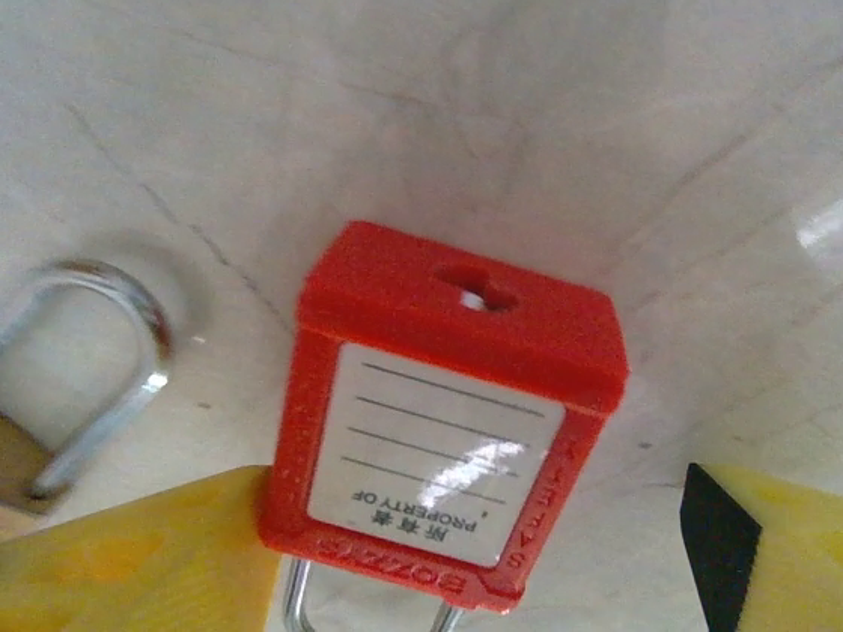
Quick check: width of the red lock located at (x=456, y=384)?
36 mm
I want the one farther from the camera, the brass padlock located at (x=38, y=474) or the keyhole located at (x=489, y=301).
the brass padlock
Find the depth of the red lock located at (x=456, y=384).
67 mm
